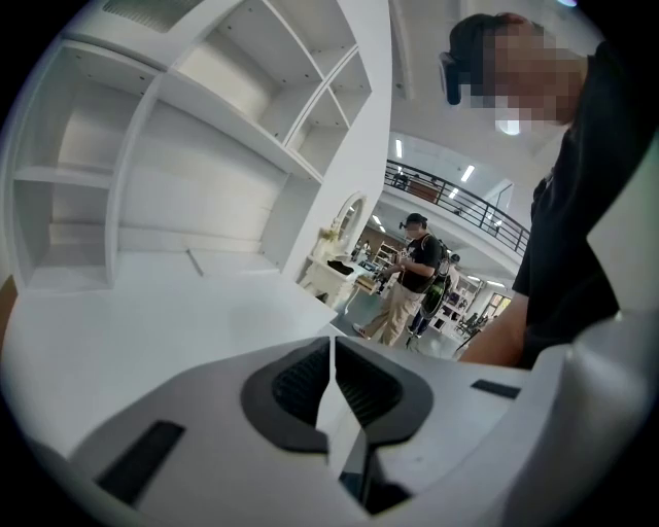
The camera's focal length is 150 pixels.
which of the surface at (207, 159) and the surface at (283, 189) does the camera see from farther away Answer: surface at (283, 189)
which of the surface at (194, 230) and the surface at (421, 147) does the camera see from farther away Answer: surface at (421, 147)
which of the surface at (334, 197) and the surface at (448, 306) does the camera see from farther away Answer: surface at (448, 306)
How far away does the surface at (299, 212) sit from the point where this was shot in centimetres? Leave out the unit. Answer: 75.2
